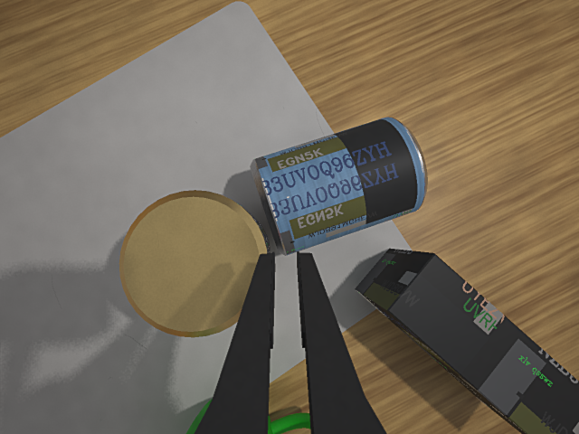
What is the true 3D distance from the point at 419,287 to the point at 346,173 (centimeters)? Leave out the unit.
8.4
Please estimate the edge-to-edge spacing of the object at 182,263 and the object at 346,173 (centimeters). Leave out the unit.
0.4
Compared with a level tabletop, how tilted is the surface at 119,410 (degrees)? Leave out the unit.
0
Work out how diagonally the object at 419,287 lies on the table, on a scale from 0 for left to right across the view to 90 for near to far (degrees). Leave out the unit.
42
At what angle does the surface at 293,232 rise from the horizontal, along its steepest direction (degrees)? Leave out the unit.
38
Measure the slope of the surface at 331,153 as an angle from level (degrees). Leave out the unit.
30
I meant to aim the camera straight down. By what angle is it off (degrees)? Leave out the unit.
4
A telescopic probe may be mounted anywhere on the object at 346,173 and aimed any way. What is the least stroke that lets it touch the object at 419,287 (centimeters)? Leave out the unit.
2.5
